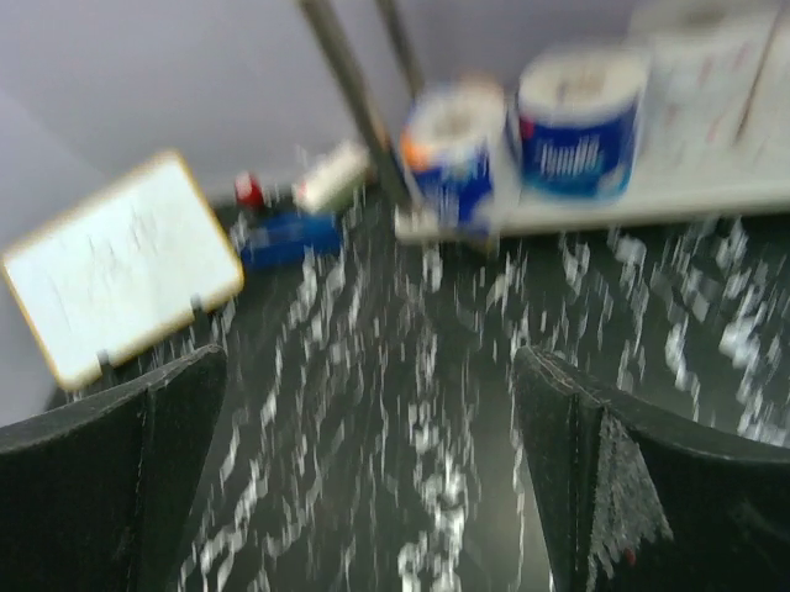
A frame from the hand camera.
What distance is the blue-wrapped rolls at (451, 154) from the camera at (centimetres)?

42.5

How far do I need to slide sideways to line up with the blue-wrapped rolls at (451, 154) (centimetres)?

6.1 right

